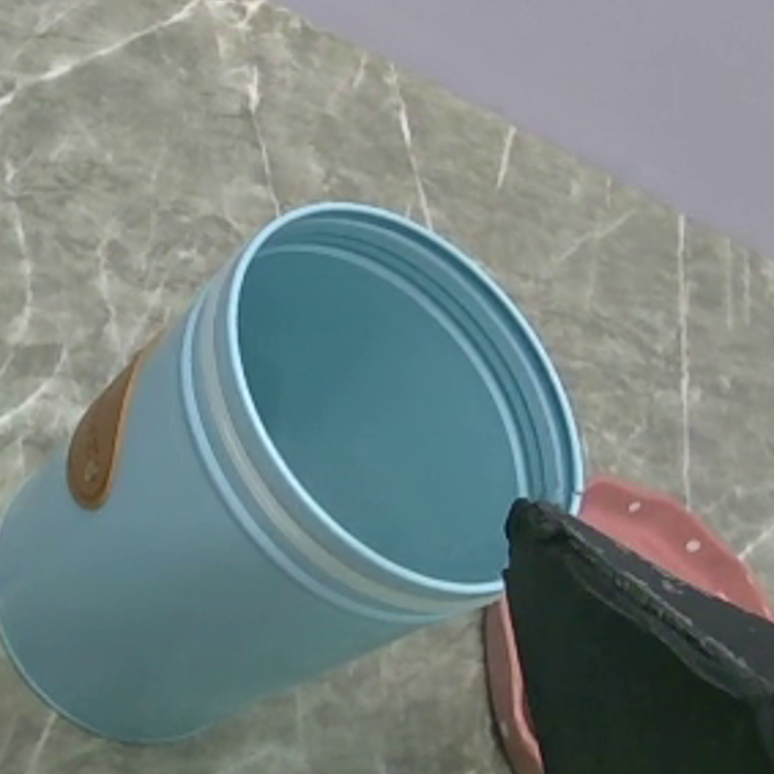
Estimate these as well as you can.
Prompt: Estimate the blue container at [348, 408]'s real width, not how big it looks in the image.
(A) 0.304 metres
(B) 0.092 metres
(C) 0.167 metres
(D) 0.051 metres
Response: (B)

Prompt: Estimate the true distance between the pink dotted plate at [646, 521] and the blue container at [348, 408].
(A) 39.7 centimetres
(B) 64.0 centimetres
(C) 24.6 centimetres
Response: (C)

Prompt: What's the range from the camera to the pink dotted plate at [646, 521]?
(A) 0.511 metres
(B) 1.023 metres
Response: (A)

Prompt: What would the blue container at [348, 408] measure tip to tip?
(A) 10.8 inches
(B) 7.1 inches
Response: (B)

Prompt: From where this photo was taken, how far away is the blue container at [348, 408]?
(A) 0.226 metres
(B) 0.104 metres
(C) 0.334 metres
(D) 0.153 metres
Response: (C)

